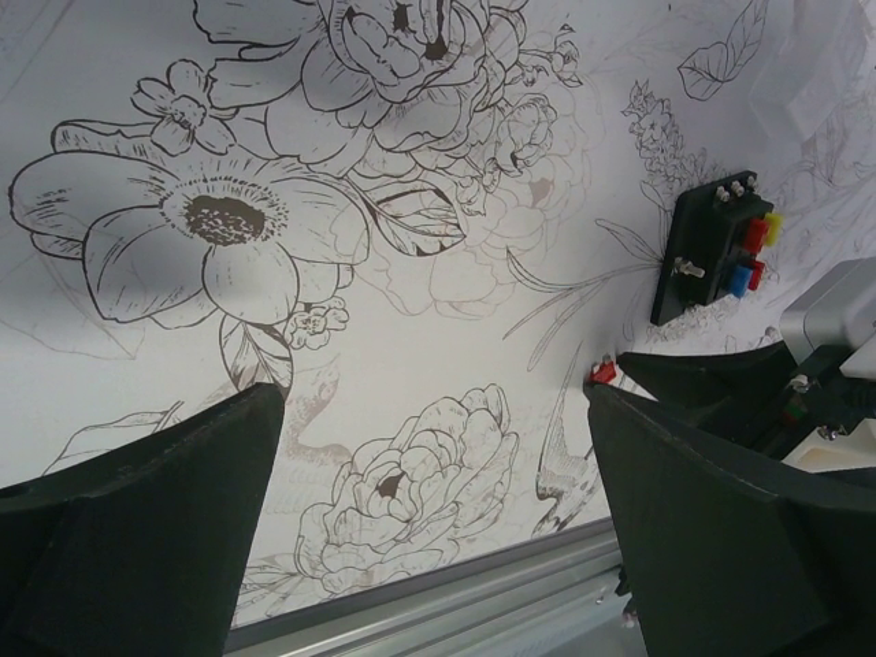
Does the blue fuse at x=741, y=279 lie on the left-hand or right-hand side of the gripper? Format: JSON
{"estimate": "right"}
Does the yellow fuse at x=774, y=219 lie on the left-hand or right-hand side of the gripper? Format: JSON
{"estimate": "right"}
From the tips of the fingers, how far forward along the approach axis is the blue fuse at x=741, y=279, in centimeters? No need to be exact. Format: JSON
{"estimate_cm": 15}
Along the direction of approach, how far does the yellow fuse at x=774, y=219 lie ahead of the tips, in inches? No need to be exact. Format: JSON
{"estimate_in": 6}
